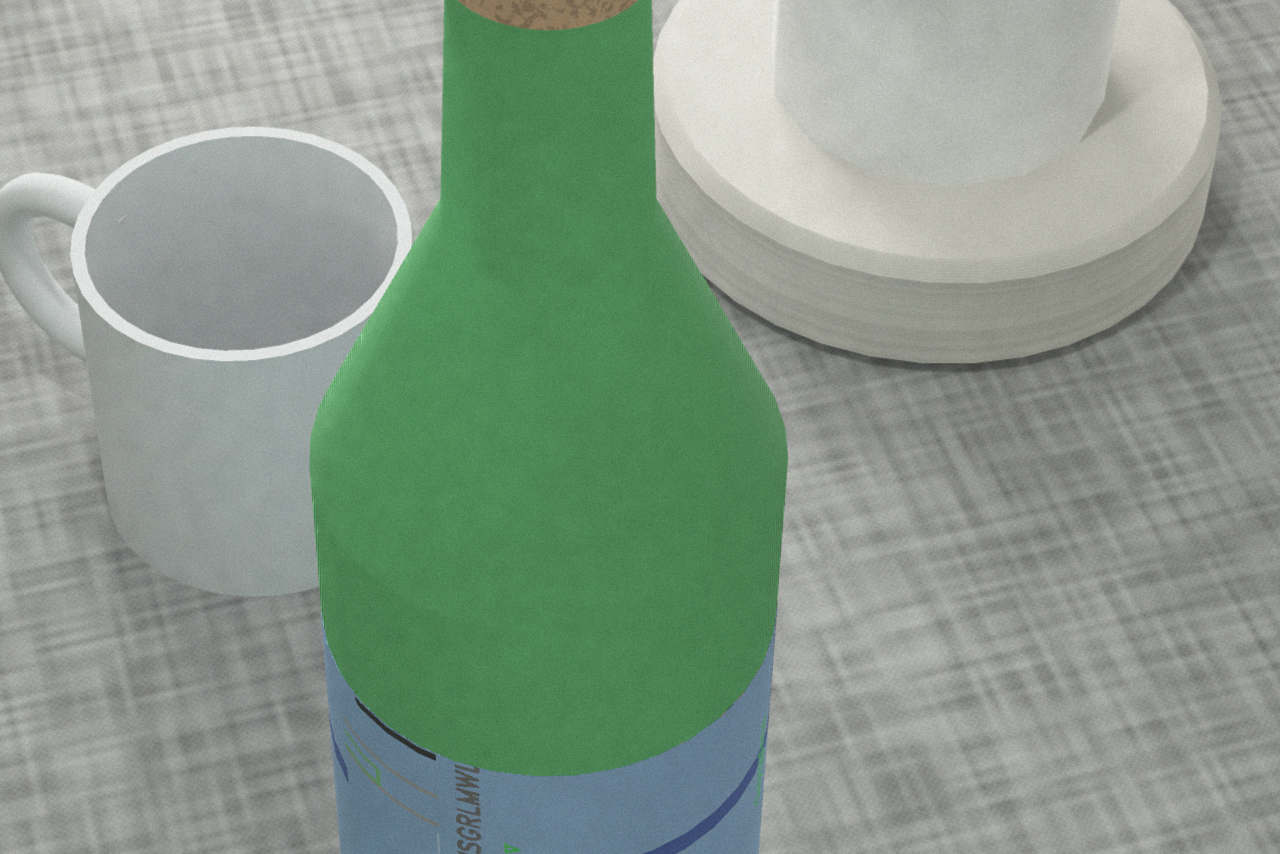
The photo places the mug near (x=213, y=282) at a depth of 29.9 in.
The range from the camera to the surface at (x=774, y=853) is 27.2 in.
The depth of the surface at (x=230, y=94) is 33.6 in.
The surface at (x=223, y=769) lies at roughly 27.7 in from the camera.
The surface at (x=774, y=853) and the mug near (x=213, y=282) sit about 7.5 in from each other.
